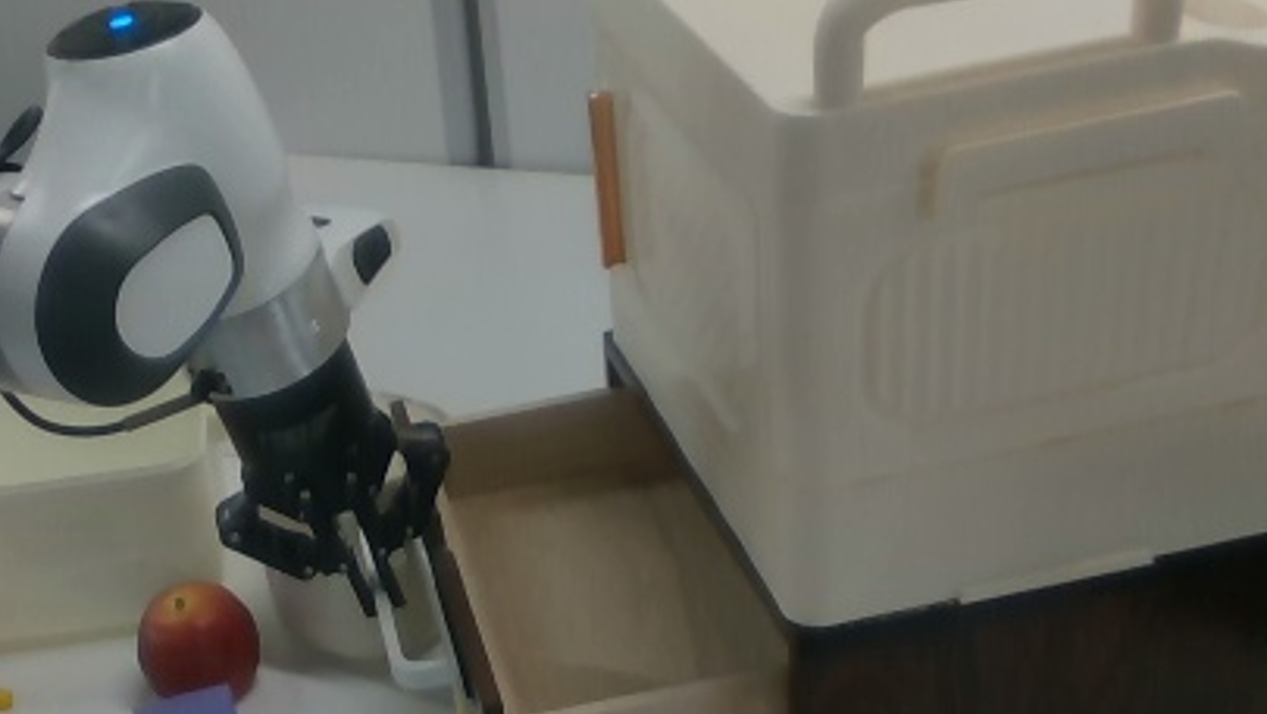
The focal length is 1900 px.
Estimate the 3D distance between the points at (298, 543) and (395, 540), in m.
0.052
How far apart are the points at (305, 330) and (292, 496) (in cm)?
11.4
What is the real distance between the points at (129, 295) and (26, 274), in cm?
4.2
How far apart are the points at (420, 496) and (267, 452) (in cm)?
10.0
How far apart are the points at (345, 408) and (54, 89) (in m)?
0.214
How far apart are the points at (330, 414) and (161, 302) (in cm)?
15.2
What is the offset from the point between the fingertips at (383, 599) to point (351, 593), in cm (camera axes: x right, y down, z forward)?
-1.7, -0.3, -1.7
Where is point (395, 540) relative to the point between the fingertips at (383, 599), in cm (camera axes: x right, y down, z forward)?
0.7, -3.2, -3.4
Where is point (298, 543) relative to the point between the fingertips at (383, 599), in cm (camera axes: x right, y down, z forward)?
-4.5, -3.0, -3.0
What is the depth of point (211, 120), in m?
0.812
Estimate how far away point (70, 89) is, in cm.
79.5
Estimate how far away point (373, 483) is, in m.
0.985
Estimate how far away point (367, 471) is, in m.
0.979
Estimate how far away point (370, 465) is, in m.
0.977
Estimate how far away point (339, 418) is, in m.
0.929
